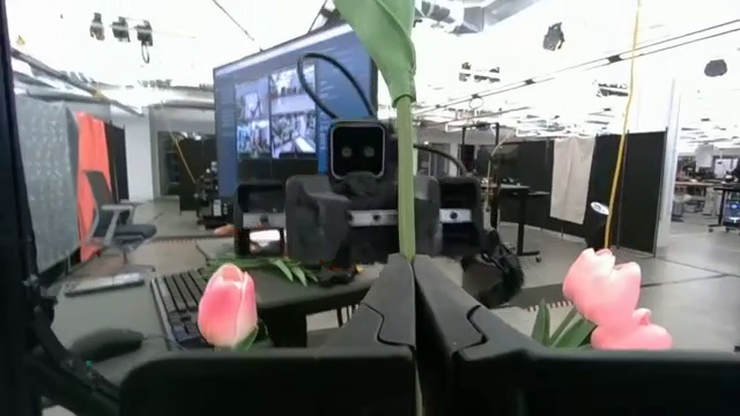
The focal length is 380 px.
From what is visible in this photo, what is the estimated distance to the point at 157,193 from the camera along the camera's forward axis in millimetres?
5237

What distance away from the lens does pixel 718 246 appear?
197.00 inches

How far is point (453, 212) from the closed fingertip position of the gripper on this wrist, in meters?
0.192

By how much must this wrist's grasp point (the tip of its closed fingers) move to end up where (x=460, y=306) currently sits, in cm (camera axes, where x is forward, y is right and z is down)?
(-3.6, 0.6, 0.1)

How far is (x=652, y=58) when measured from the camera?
4.615 m

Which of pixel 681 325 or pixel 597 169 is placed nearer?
pixel 681 325

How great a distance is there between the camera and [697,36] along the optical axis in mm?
4179

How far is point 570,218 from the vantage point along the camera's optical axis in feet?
18.876

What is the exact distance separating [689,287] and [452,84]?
3.798 m

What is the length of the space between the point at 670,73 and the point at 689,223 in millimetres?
2209

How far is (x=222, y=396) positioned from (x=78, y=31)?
6.097 m

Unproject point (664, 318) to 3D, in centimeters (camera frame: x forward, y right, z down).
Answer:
(314.3, 245.8, 92.4)

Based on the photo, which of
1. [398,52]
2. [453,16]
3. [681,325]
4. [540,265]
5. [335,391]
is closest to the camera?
[335,391]

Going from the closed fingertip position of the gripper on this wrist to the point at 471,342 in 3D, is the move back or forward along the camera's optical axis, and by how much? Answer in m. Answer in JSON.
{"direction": "back", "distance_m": 0.049}

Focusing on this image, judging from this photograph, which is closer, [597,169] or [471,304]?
[471,304]

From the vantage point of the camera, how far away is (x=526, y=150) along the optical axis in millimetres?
5232

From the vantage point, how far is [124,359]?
0.599 meters

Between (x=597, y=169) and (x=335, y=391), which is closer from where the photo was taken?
(x=335, y=391)

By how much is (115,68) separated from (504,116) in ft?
17.661

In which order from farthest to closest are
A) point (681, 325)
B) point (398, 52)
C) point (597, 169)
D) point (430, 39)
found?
1. point (597, 169)
2. point (430, 39)
3. point (681, 325)
4. point (398, 52)

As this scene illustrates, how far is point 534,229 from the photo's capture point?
6.200 m

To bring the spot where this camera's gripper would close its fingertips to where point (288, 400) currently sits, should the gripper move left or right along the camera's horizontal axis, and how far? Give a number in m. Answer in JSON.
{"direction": "left", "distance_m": 0.019}

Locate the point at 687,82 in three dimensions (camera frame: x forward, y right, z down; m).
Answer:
(4.458, 3.767, -1.545)

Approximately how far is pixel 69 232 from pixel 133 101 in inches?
86.14

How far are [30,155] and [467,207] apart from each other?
12.868ft

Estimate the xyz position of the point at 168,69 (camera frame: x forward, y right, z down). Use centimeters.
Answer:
(495.6, -278.9, -188.3)

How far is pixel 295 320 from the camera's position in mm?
712
